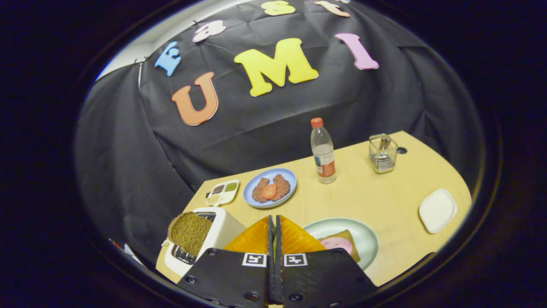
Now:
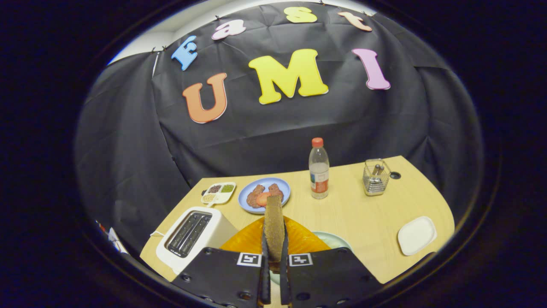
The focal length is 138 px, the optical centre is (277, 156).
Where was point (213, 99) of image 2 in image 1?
[204, 99]
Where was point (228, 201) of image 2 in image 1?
[234, 199]
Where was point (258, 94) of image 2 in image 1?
[248, 87]
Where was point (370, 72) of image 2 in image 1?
[356, 54]
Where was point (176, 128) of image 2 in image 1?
[171, 134]
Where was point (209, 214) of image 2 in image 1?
[213, 214]
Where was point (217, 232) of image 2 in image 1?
[223, 231]
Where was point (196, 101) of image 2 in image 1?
[187, 104]
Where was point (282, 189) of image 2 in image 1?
[287, 179]
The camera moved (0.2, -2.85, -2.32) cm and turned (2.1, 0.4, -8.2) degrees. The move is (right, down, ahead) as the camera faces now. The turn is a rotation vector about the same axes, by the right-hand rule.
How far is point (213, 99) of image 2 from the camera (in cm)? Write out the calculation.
Match in image 1: (204, 99)
Lens distortion: too large to triangulate
Depth ≈ 68.7 cm
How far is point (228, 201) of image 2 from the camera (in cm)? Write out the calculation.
Match in image 1: (234, 199)
Lens distortion: too large to triangulate
Depth ≈ 53.8 cm
